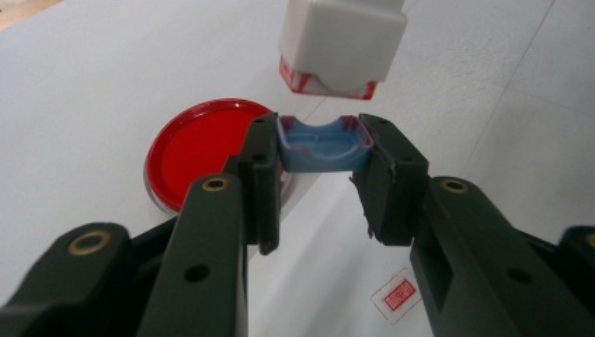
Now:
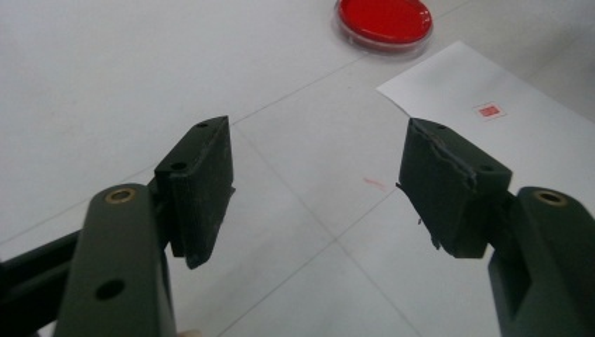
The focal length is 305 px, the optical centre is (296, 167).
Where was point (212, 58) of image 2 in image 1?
out of view
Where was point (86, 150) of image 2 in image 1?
out of view
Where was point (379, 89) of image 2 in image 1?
hidden
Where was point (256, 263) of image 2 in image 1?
out of view
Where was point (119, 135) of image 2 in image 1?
out of view
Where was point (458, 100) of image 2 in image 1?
[346, 286]
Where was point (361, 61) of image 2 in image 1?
hidden
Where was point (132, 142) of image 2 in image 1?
out of view
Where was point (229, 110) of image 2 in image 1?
out of view
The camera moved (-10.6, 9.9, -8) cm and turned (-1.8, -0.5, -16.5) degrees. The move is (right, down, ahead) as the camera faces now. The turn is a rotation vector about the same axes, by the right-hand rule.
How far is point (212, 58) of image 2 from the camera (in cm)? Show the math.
In image 1: out of view, so can't triangulate
Estimated depth ≈ 21.3 cm
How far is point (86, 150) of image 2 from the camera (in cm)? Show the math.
In image 1: out of view, so can't triangulate
Estimated depth ≈ 16.2 cm
